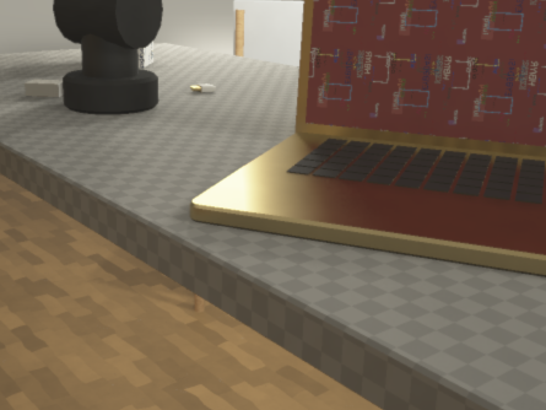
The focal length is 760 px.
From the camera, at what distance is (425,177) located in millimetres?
531

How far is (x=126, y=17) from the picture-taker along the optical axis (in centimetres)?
74.1

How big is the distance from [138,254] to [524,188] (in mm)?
258

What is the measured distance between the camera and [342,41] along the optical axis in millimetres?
629

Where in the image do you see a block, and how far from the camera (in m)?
(43, 88), 0.845 m

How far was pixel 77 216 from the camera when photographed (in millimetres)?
541

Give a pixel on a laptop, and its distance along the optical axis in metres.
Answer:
(454, 81), 0.606 metres

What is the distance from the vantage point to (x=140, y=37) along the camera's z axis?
0.765 metres

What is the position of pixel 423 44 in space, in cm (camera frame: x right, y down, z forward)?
(12.0, -12.8, 60.8)

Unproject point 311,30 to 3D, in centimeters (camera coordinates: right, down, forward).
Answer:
(3.2, -14.8, 63.6)

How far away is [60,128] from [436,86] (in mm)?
343

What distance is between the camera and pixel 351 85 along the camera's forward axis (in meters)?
0.634

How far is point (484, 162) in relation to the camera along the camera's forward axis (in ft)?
1.877

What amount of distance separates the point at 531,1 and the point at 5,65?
76.9 cm

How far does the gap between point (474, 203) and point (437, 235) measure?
0.069 metres

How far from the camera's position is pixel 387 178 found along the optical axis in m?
0.524
